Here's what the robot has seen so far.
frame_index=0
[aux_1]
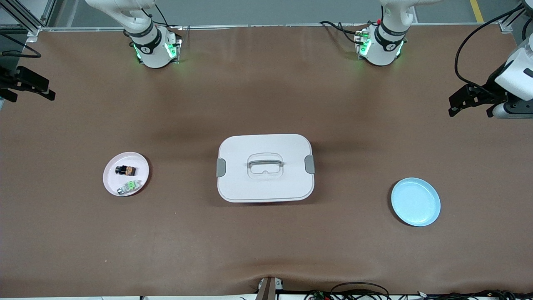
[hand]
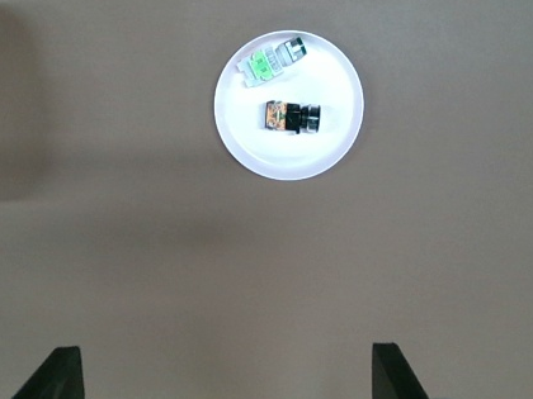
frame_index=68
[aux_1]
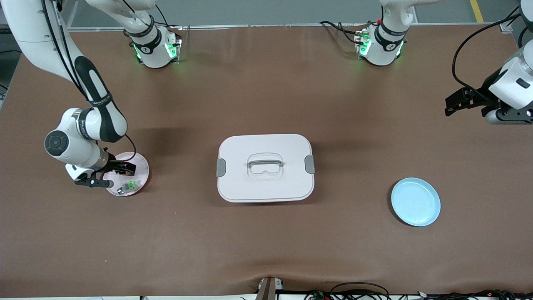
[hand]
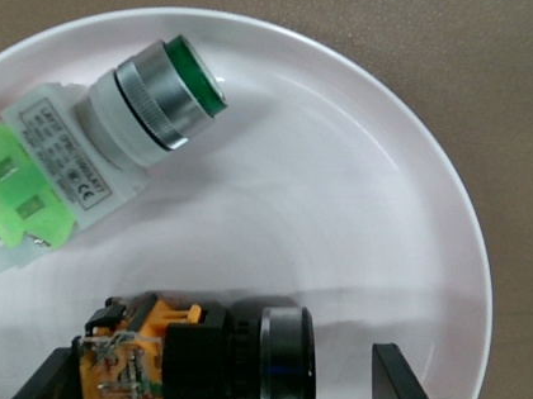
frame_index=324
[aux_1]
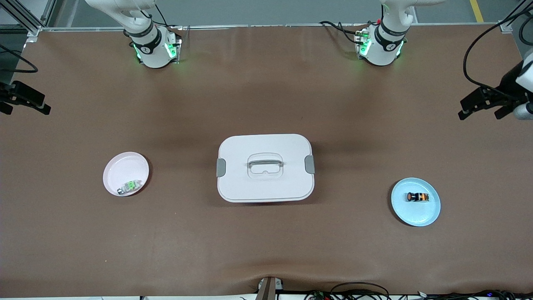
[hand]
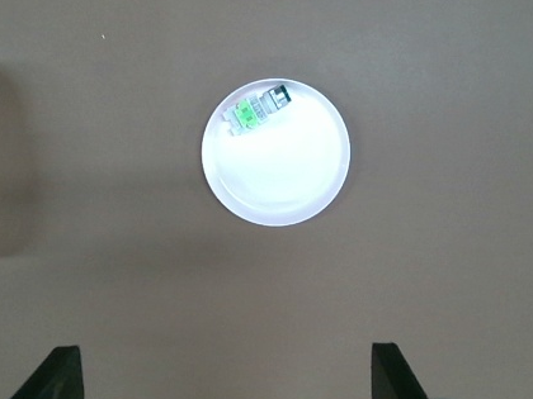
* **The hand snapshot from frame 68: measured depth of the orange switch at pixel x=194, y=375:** 0.14 m
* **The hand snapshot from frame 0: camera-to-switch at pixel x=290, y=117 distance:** 0.62 m
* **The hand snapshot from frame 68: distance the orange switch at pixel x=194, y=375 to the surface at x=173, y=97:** 0.08 m
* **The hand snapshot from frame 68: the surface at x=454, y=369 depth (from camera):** 0.16 m
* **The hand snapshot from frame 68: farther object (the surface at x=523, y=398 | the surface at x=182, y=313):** The surface at x=523, y=398
